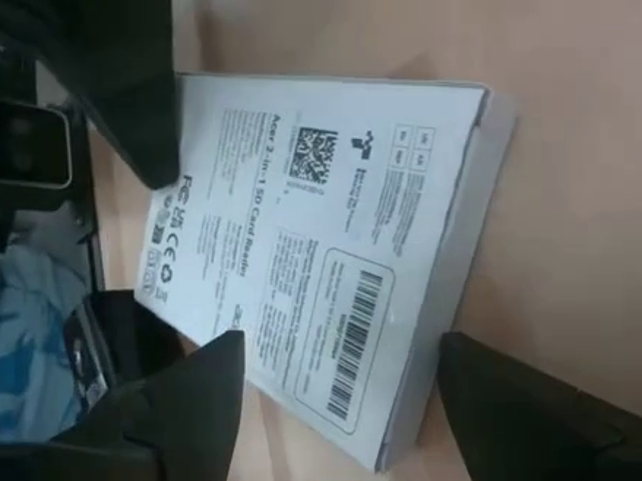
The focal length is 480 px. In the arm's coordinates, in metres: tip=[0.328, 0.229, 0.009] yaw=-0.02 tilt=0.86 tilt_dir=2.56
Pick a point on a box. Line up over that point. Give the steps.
Box: pixel (316, 220)
Spot straight below the gripper: (346, 347)
Error right in the image ≈ -0.008 m
Error up in the image ≈ 0.031 m
Image right, in the arm's axes = (cos(yaw), sin(yaw)) = (cos(-0.02), sin(-0.02)) = (1.000, -0.020)
Image up, in the arm's axes = (-sin(yaw), cos(yaw)) = (0.020, 1.000)
Move = error right × image right + error up × image up = -0.008 × (1.000, -0.020) + 0.031 × (0.020, 1.000) = (-0.007, 0.031) m
Goal = tip + move = (0.328, 0.229) + (-0.007, 0.031) = (0.321, 0.260) m
Length of the move = √((-0.007)² + 0.031²) = 0.032 m
Lined up to begin with (within 0.02 m)? 0.032 ≥ 0.02, so no
